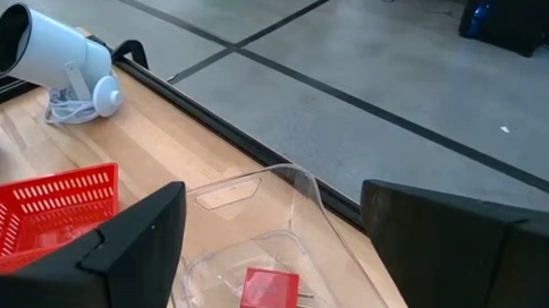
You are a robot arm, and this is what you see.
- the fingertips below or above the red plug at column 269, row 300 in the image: above
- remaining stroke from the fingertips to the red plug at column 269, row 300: 7.5 in
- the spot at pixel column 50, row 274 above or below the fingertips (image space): below
